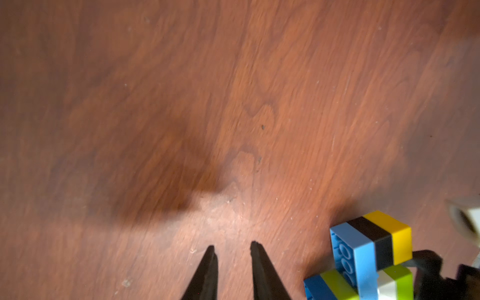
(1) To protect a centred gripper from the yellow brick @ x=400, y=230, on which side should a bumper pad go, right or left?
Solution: right
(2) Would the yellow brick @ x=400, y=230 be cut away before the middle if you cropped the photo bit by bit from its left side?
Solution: no
